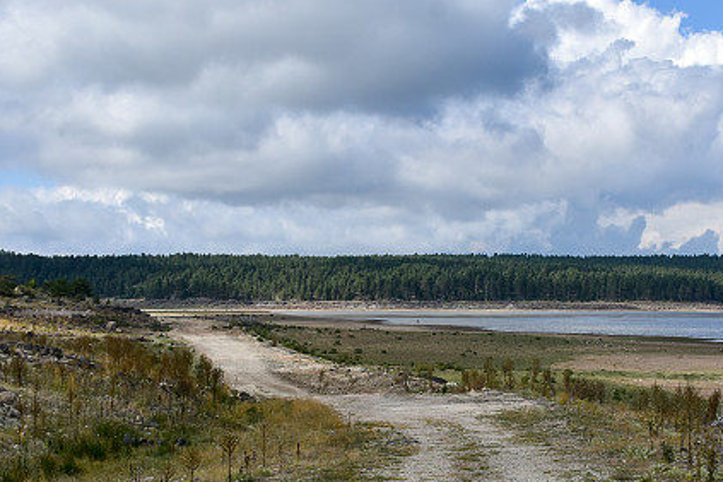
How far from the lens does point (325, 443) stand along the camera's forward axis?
23.5m

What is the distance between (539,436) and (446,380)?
62.4ft

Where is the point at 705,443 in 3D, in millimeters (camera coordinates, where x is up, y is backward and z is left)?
(-5428, -20911, -9205)

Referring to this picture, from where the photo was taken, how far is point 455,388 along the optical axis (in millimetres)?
39656

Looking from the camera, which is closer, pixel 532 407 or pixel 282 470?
pixel 282 470

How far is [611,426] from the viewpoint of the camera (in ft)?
86.5

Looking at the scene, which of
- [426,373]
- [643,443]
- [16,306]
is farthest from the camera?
[16,306]

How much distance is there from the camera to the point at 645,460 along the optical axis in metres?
20.0

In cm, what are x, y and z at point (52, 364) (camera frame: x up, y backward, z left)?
(-469, -3109, 1142)

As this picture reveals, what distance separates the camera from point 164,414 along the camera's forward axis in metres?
26.2

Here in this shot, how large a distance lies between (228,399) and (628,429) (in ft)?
50.1

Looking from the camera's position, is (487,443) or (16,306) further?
(16,306)

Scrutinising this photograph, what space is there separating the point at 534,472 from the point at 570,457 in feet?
8.11

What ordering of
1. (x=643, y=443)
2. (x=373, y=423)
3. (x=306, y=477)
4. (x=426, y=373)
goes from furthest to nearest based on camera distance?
(x=426, y=373) > (x=373, y=423) > (x=643, y=443) > (x=306, y=477)

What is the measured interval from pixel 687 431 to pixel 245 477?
1265 cm

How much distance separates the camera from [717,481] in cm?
1696

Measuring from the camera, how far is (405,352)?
73341 millimetres

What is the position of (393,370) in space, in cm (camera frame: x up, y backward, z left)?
(-748, -4657, -190)

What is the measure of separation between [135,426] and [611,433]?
14.4 meters

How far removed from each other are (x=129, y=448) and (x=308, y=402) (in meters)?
11.9

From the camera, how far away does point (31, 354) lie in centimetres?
3329

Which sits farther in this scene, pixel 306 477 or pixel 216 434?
pixel 216 434

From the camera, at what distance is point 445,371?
5189cm
